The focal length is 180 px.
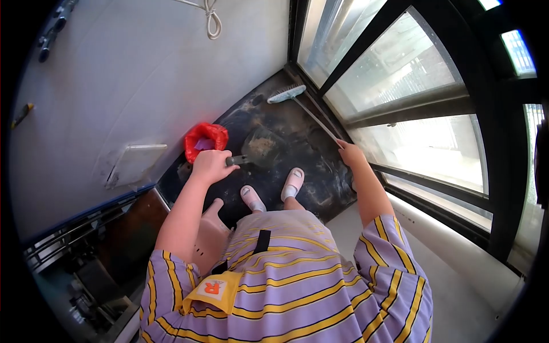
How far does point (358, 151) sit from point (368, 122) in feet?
1.160

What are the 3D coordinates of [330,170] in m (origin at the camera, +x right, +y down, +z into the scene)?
(0.399, 0.053, 1.345)

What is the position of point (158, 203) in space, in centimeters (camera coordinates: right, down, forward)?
(-119.4, 38.4, 140.8)

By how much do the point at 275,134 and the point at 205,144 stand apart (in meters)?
0.520

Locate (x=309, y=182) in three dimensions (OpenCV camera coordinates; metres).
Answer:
(0.234, 0.142, 1.359)

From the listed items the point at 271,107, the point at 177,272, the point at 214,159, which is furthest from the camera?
the point at 271,107

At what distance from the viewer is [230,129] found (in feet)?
4.495

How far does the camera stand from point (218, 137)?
1046mm

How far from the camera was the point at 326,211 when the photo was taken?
1375 millimetres

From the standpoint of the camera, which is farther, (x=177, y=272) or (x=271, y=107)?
(x=271, y=107)

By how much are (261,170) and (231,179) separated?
0.275 metres

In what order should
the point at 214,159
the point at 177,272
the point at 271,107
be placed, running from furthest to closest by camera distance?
the point at 271,107, the point at 214,159, the point at 177,272

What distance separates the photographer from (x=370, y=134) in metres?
0.992

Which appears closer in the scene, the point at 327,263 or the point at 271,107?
the point at 327,263

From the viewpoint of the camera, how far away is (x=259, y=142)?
50.74 inches

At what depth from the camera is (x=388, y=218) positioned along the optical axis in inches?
12.96

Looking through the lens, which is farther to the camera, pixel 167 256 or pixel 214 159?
pixel 214 159

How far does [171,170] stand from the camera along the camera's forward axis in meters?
1.350

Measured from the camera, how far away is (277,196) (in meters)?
1.362

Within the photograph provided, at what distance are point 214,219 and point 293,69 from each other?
3.879 ft

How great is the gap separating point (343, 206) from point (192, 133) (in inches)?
50.27

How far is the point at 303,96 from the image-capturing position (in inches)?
47.58

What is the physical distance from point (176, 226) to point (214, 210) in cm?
98.1
